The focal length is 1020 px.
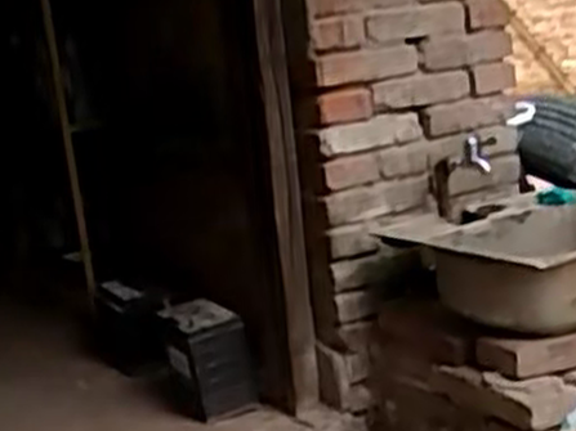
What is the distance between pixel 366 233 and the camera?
1.82 metres

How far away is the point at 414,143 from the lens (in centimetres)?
181.9

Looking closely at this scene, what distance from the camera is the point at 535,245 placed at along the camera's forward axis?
1.87m

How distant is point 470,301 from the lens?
1.73 metres

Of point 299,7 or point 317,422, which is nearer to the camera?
point 299,7

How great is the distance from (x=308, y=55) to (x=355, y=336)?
51.7 cm

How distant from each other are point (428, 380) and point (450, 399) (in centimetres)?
5.2

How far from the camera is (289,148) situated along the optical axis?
5.937 ft

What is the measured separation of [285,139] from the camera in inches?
70.53

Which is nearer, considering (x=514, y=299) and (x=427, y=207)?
(x=514, y=299)

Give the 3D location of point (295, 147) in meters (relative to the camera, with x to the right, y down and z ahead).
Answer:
(0.014, -0.121, 1.803)

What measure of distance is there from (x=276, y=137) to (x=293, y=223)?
0.16 meters

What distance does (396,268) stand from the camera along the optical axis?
1.81m

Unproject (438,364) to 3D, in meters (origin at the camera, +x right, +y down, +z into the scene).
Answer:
(0.256, 0.254, 1.729)

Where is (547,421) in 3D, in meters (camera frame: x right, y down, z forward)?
(0.395, 0.314, 1.553)

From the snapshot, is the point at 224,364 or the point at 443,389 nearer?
the point at 443,389

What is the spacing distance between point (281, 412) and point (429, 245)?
1.487ft

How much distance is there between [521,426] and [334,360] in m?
0.42

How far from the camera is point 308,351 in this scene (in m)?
1.90

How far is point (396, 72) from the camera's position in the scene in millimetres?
1791

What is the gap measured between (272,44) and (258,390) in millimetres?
674
